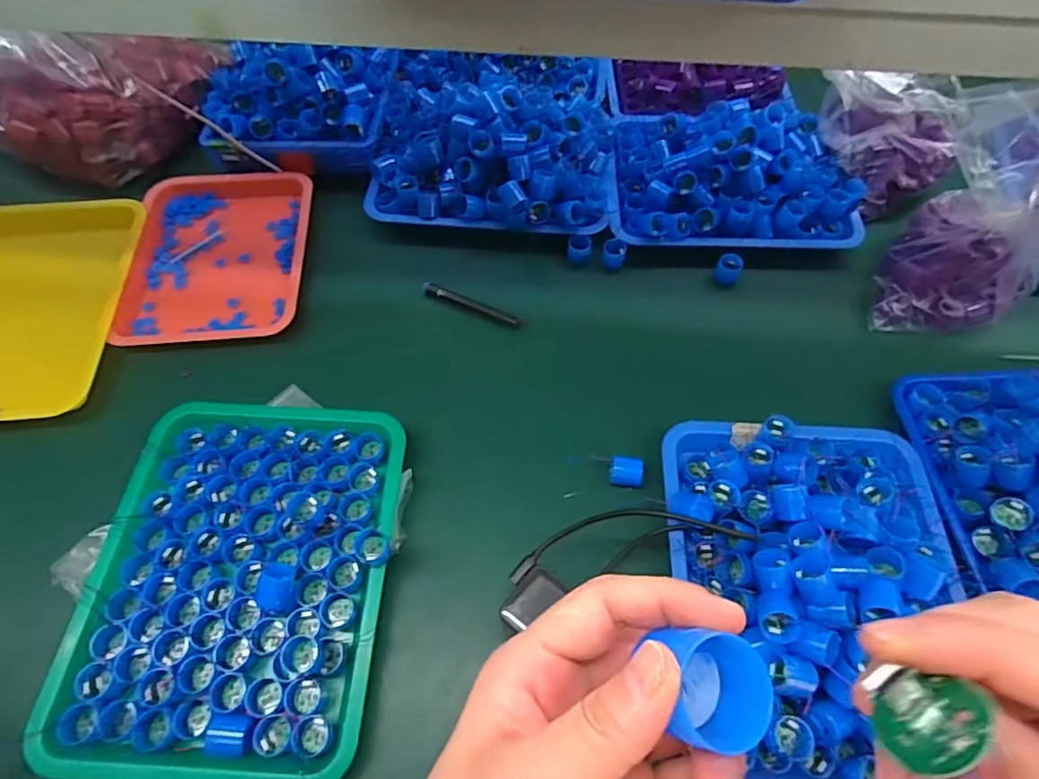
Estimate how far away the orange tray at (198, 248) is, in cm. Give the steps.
Edges: (128, 270), (303, 269)
Real size: about 22.7 cm
Size in the image = sqrt((303 - 128)^2 + (270 - 269)^2) = 175 px
Focal length: about 570 px
Depth = focal length * real size / size in the image = 570 * 22.7 / 175 = 73.9 cm
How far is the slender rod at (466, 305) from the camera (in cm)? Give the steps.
Edges: (423, 287), (521, 324)
Real size: about 13.3 cm
Size in the image = sqrt((521 - 423)^2 + (324 - 287)^2) = 105 px
Depth = focal length * real size / size in the image = 570 * 13.3 / 105 = 72.2 cm
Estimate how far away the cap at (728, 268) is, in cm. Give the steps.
Edges: (728, 252), (728, 288)
Real size: about 4.4 cm
Size in the image = 288 - 252 = 36 px
Depth = focal length * real size / size in the image = 570 * 4.4 / 36 = 69.7 cm
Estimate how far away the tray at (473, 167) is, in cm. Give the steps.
Edges: (373, 161), (610, 178)
Real size: about 31.2 cm
Size in the image = sqrt((610 - 373)^2 + (178 - 161)^2) = 238 px
Depth = focal length * real size / size in the image = 570 * 31.2 / 238 = 74.7 cm
